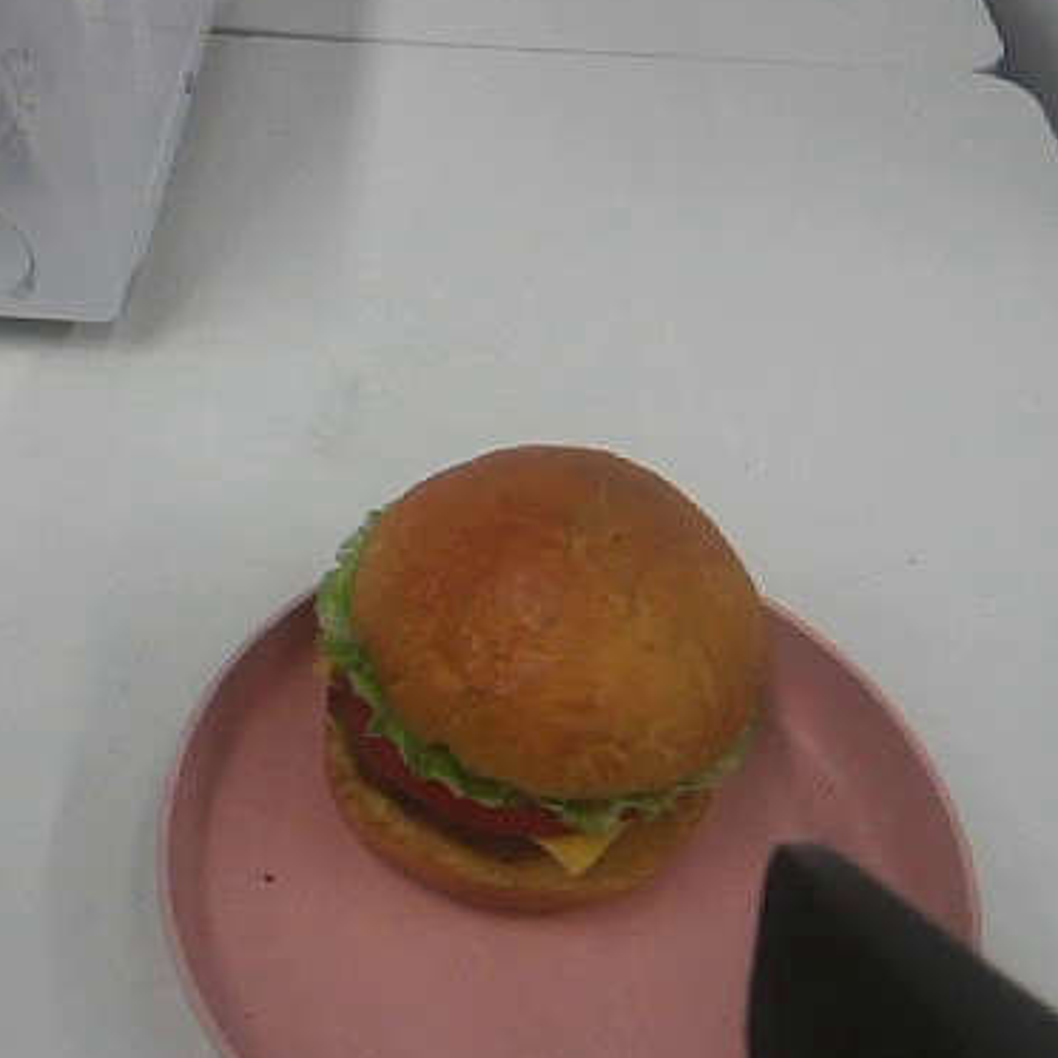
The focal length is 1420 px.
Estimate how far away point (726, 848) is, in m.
0.388
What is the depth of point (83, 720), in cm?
41.5
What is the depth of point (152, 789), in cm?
39.9
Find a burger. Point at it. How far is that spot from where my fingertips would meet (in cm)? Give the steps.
Where the fingertips would meet: pixel (361, 933), depth ≈ 12.0 cm
Burger: pixel (544, 632), depth ≈ 33.1 cm
Forward = object depth − fingertip depth = 33.1 − 12.0 = 21.1 cm
Right of the fingertips ≈ 4.3 cm
Down from the fingertips ≈ -1.5 cm
Distance = √(forward² + right² + down²) = √(21.1² + 4.3² + (-1.5)²) = 21.6 cm
